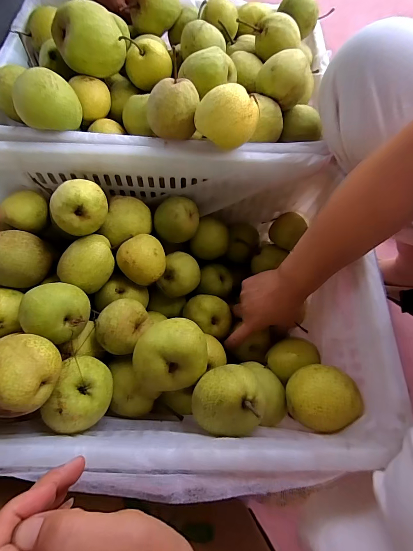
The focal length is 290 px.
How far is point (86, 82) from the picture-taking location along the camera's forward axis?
0.402m

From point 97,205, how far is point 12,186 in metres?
0.175

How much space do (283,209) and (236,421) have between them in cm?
33.6

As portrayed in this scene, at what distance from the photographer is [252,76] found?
1.416ft

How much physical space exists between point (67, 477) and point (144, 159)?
34.7 centimetres

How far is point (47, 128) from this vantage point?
367 mm

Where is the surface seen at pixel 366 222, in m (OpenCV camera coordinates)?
(0.157, -0.054, 0.290)

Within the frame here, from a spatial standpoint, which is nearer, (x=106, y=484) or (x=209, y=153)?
(x=106, y=484)

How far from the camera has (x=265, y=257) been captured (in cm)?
48.7

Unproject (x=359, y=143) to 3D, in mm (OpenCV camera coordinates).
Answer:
(181, -159, 345)

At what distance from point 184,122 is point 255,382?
320 mm

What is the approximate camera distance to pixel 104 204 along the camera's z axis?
0.378m

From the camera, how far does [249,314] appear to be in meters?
0.425

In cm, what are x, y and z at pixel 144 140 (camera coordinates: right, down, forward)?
(-8.6, -18.6, 38.8)

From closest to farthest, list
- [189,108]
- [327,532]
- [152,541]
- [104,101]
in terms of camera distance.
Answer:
[152,541]
[327,532]
[189,108]
[104,101]

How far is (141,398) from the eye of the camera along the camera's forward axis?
14.30 inches

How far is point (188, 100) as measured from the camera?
0.353 meters

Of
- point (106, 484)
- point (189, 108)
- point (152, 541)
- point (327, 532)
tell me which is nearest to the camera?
point (152, 541)

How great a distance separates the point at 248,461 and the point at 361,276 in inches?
9.31

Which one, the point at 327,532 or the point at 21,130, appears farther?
the point at 21,130

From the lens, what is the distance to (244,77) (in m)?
0.433

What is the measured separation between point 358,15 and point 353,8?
0.031 meters

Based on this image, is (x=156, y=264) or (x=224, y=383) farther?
(x=156, y=264)
